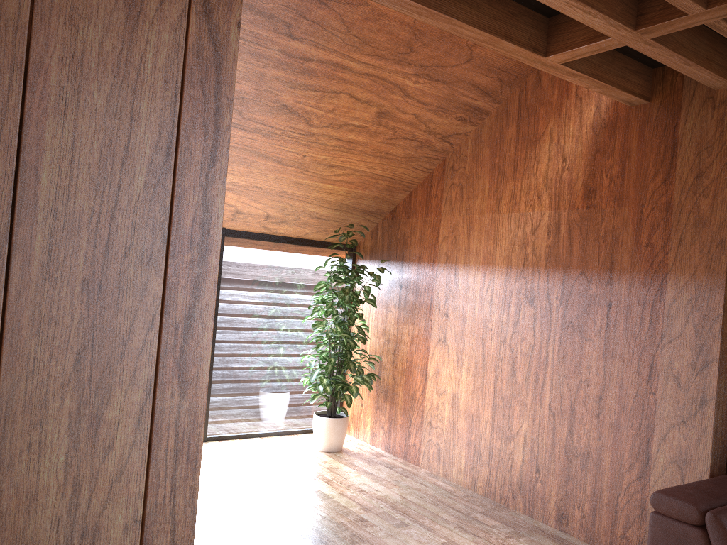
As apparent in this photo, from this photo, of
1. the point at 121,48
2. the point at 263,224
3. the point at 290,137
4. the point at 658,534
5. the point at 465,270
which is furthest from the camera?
the point at 263,224

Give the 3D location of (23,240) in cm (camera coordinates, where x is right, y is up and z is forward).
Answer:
(-67, 7, 120)

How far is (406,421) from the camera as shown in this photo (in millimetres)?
4558

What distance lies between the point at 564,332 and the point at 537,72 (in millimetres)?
1581

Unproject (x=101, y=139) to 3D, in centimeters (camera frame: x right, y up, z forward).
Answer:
(-55, 28, 127)

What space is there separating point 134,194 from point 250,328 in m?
3.52

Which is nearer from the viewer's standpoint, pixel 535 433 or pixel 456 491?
pixel 535 433

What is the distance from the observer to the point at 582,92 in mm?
3530

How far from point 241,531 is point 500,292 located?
6.63 feet

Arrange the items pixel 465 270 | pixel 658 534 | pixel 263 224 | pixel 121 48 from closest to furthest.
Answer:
1. pixel 121 48
2. pixel 658 534
3. pixel 465 270
4. pixel 263 224

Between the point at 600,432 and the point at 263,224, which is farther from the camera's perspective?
the point at 263,224

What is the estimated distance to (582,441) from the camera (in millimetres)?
3359

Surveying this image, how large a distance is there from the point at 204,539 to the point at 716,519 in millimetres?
2156

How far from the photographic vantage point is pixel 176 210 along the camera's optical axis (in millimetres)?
1365

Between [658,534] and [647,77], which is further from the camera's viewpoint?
[647,77]

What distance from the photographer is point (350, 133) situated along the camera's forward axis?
13.0 ft

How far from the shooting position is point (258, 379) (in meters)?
4.82

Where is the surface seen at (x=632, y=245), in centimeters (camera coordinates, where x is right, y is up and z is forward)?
(132, 15, 321)

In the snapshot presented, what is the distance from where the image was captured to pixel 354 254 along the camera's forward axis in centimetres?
524

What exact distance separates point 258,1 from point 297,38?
1.00ft

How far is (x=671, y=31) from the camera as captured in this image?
2.35 meters

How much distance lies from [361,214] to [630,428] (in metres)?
2.52

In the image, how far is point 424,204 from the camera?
458cm
